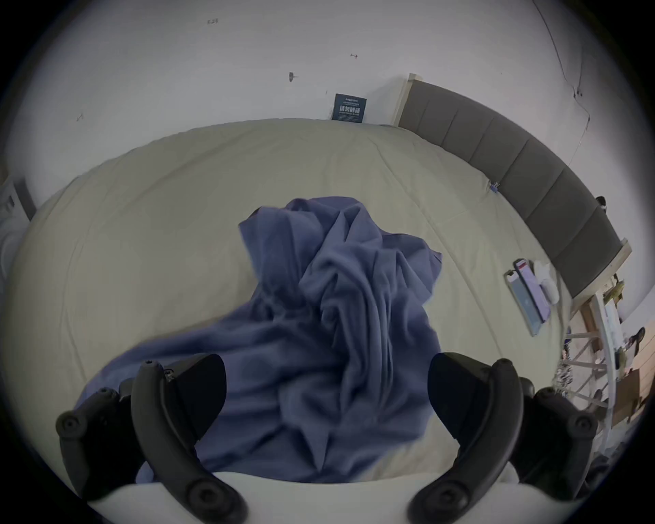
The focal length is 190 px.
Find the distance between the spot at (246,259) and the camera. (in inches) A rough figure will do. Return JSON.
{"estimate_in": 10}
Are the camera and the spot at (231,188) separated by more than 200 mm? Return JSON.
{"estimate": true}
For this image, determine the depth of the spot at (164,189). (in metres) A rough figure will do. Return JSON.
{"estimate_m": 0.30}
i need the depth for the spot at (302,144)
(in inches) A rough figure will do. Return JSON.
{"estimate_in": 20}
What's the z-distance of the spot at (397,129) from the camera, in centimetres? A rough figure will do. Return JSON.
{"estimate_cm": 81}
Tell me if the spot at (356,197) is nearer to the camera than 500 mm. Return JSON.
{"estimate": true}
